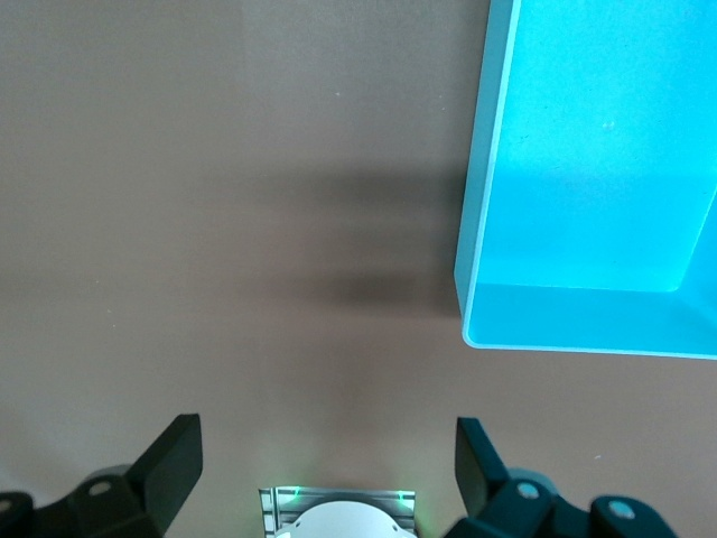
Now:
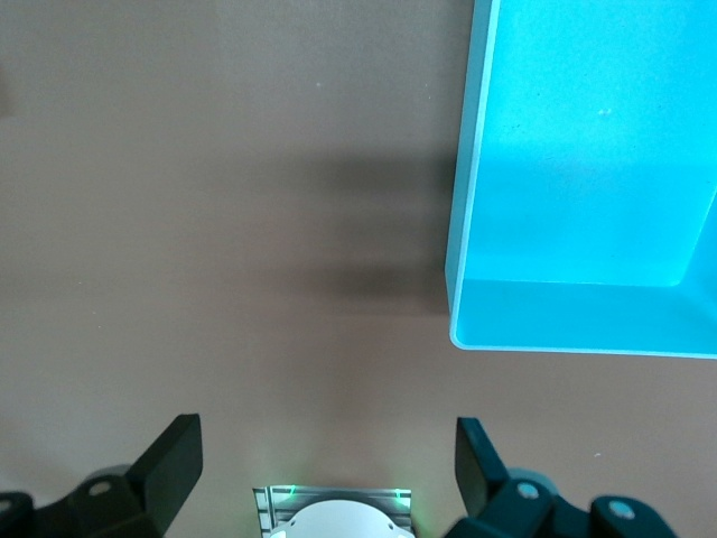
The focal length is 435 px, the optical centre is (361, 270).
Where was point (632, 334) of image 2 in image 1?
[635, 336]
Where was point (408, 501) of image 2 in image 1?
[412, 503]
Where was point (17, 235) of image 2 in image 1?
[35, 235]
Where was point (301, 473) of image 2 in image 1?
[306, 474]
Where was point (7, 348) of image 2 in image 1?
[19, 347]
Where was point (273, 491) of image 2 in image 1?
[279, 492]
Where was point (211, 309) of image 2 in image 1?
[224, 310]
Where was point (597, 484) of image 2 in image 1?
[597, 485]
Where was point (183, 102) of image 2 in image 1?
[205, 108]
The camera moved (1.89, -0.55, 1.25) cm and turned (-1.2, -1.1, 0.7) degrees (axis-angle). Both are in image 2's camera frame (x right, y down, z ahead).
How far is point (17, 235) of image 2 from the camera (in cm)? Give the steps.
In image 1: (35, 235)
Lens distortion: small
Without the rotation = (35, 235) rotated by (1.2, 1.1, -0.7) degrees = (47, 230)
Parallax in x = 47 - 17 = 30 px
Pixels from centre = 47 - 361 = -314 px
Depth = (focal length * move right - pixels from centre * move ahead) / parallax = (435 * 1.89 - (-314) * 1.25) / 30 = (822.15 - (-392.5)) / 30 = 1214.65 / 30 = 40.5 cm
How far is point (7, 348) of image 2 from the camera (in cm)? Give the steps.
In image 1: (19, 347)
Lens distortion: small
Without the rotation = (19, 347) rotated by (1.2, 1.1, -0.7) degrees = (34, 341)
Parallax in x = 34 - 7 = 27 px
Pixels from centre = 34 - 361 = -327 px
Depth = (focal length * move right - pixels from centre * move ahead) / parallax = (435 * 1.89 - (-327) * 1.25) / 27 = (822.15 - (-408.75)) / 27 = 1230.9 / 27 = 45.6 cm
